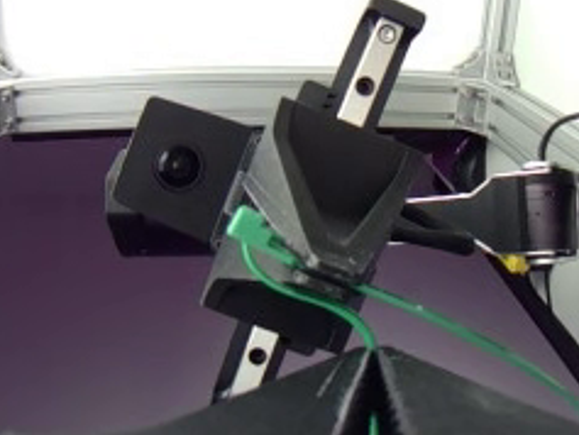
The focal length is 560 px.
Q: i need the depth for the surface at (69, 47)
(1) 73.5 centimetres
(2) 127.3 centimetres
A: 1
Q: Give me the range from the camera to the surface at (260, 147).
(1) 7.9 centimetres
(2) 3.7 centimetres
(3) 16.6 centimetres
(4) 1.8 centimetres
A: 3
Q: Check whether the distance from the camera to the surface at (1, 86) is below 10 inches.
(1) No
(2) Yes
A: 1
